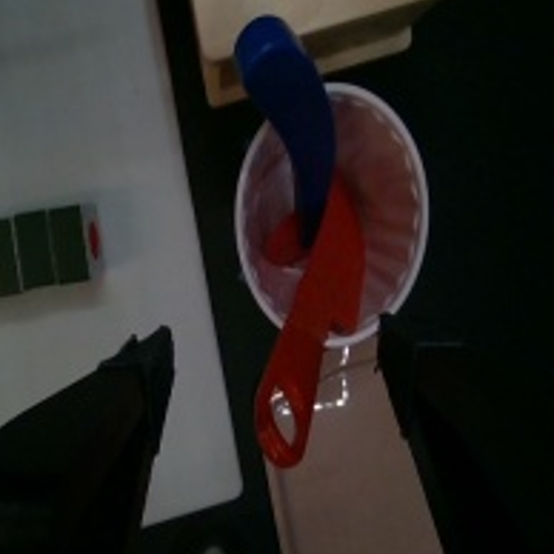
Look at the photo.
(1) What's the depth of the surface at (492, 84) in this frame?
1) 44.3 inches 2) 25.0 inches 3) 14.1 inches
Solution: 3) 14.1 inches
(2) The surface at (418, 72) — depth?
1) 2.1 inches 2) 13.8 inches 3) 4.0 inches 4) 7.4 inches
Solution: 2) 13.8 inches
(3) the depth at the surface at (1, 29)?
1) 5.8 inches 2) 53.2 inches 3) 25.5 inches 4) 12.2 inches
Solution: 4) 12.2 inches
